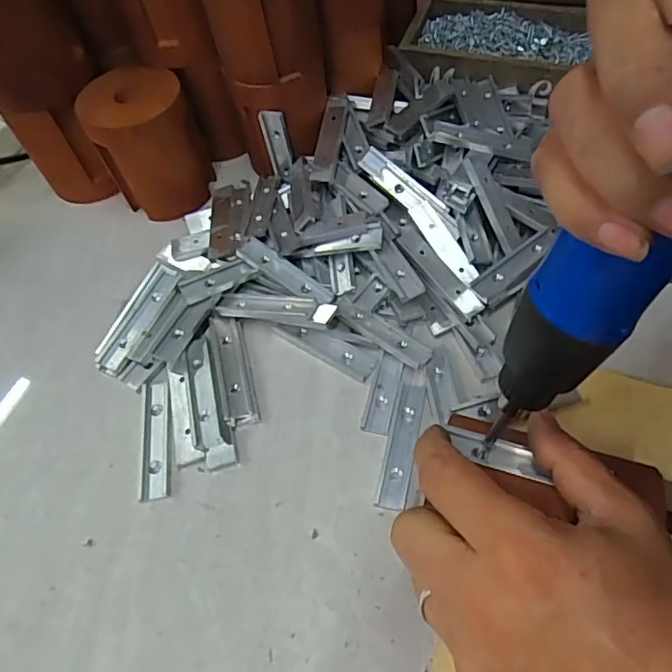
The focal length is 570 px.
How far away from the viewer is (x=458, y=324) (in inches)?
15.38

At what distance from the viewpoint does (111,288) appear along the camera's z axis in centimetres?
46.6

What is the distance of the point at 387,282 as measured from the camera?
15.69 inches

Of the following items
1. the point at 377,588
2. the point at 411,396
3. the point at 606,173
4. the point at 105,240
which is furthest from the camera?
the point at 105,240

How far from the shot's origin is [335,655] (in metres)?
0.311

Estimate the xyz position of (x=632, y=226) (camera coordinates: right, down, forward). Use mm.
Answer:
(81, -30, 147)

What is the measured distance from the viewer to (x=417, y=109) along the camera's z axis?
0.445 m

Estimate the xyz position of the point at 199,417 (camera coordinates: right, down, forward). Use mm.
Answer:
(-86, 50, 383)

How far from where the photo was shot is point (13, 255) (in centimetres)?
49.9

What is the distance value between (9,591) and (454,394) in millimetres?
280

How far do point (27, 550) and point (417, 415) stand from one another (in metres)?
0.242

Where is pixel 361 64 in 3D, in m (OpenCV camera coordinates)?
(0.023, -0.238, 0.475)

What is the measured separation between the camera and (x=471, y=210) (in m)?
0.414

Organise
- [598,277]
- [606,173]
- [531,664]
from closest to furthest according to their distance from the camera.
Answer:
[606,173], [598,277], [531,664]

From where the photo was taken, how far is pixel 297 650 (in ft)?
1.035

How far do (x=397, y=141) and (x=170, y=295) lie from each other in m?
0.211

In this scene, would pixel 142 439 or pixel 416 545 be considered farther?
pixel 142 439

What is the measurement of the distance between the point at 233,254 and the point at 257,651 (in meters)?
0.255

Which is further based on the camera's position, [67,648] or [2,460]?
[2,460]

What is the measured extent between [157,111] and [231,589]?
0.325 m

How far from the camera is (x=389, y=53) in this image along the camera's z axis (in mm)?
494

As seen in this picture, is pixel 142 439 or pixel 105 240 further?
pixel 105 240

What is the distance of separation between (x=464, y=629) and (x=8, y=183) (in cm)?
53.4
